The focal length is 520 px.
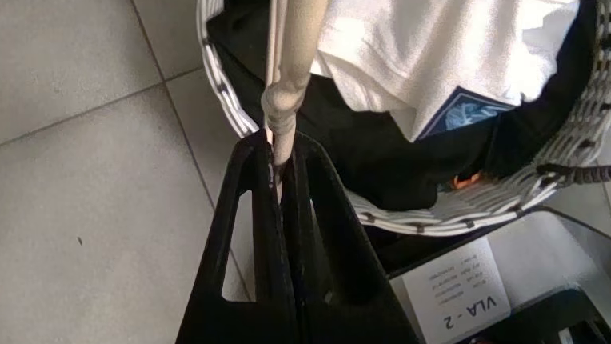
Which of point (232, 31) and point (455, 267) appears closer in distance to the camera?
point (232, 31)

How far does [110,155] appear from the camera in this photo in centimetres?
69.0

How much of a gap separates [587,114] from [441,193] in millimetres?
139

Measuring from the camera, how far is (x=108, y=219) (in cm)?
69.7

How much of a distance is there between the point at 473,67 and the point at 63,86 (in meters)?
0.55

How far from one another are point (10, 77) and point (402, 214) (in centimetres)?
53.2

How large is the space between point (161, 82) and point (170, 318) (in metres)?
0.34

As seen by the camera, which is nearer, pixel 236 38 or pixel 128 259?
pixel 236 38

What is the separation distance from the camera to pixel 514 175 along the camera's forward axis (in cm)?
50.4

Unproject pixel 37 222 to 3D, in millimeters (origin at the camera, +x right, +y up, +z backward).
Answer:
(-370, -69, -669)

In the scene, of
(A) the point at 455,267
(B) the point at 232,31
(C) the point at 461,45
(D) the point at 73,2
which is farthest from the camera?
(D) the point at 73,2

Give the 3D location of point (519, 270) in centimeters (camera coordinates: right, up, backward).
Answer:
(22.2, -10.4, -58.7)

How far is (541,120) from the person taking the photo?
48.6 cm

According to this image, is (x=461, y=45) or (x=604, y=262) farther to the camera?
(x=604, y=262)

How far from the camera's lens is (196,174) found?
0.73 metres

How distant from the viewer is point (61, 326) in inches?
27.18

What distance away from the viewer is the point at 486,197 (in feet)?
1.63

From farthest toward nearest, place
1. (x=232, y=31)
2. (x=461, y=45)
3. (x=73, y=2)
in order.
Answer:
(x=73, y=2), (x=232, y=31), (x=461, y=45)

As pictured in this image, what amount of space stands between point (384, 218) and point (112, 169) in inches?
16.22

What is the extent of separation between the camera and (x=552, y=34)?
41.0 centimetres

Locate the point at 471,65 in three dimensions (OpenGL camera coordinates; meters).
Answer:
(0.096, 0.063, -0.326)

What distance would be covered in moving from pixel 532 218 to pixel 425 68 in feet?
1.02

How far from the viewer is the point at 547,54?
0.40 m
